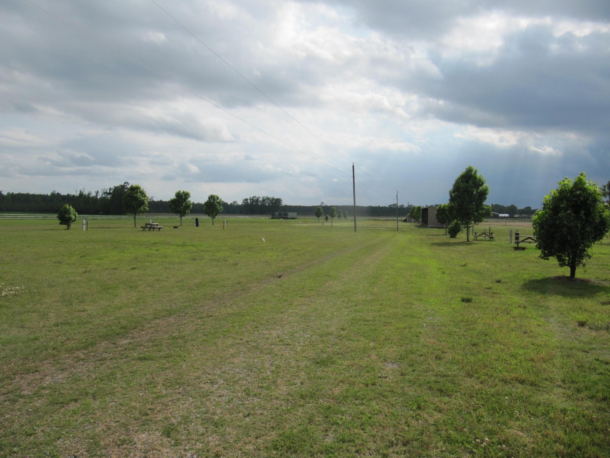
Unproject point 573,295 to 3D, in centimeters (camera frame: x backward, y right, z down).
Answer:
(-996, 758, 187)

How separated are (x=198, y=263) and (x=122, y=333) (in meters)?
9.72

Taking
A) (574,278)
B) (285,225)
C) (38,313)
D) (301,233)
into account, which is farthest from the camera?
(285,225)

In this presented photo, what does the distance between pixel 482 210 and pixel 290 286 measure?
3072cm

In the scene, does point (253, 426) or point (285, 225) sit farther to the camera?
point (285, 225)

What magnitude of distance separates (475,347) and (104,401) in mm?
5541

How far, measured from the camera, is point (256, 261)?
57.0ft

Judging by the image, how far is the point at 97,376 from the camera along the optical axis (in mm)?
4918

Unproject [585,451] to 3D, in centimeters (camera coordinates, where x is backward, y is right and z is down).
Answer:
(-333, 265, 209)

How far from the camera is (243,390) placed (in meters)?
4.43

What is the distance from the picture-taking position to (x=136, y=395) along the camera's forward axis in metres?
4.33

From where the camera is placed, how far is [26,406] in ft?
13.3

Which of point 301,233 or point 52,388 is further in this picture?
point 301,233

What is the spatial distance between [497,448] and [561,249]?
1135 centimetres

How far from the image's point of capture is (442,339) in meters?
6.30

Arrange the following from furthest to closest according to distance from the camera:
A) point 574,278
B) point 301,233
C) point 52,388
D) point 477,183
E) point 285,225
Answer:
point 285,225
point 301,233
point 477,183
point 574,278
point 52,388

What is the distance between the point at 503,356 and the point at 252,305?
219 inches

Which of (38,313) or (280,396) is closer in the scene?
(280,396)

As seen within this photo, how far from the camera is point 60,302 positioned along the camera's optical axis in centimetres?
895

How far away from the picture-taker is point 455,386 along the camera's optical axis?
14.9 ft

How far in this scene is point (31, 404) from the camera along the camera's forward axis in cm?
411

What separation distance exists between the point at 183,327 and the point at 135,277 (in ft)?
21.7

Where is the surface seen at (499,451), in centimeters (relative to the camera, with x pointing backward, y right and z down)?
(-336, 185, 211)
